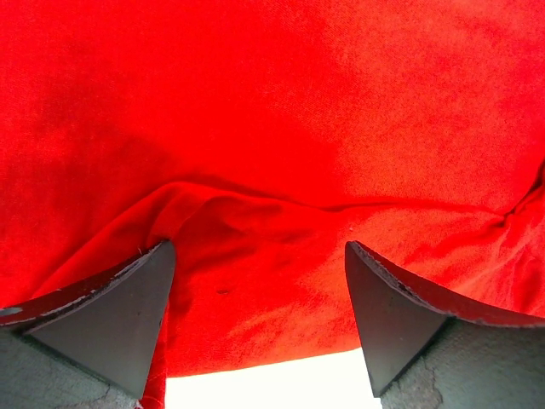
How far forward of the tool tip is the red cloth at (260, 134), along the tool axis? In cm, please. Answer in a sentence.

The forward distance from the fingertips along the gripper's pointing direction to the red cloth is 3.4 centimeters.

Would the tool's pointing direction hit within 2 centimeters of the red cloth? Reply YES or NO.

NO

